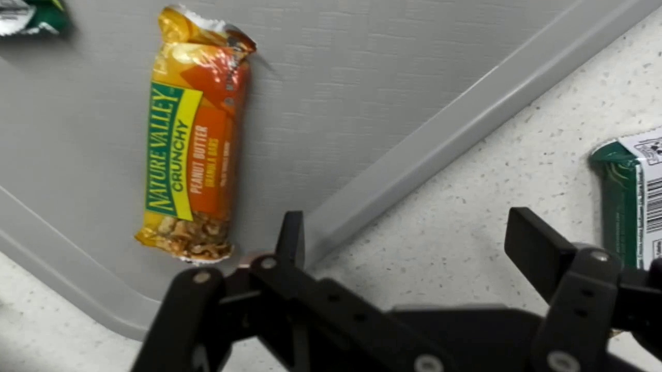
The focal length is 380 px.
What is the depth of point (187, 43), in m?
0.166
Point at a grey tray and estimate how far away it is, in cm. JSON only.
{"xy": [331, 93], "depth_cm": 19.4}
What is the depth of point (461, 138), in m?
0.187
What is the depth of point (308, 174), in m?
0.210
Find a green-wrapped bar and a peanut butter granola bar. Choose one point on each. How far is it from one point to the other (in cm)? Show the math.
Green-wrapped bar: at (628, 198), depth ≈ 19.9 cm
Peanut butter granola bar: at (194, 139), depth ≈ 17.6 cm
Offset across the image ≈ 22.2 cm
Depth offset = 19.9 − 17.6 = 2.3 cm
Total distance = √(offset across the image² + depth offset²) = √(22.2² + 2.3²) = 22.3 cm
